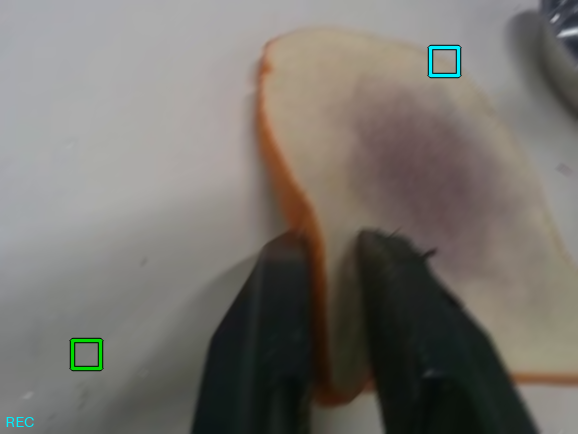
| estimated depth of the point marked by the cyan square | 0.17 m. |
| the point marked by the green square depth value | 0.09 m. |
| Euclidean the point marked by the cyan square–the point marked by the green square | 0.16 m. |
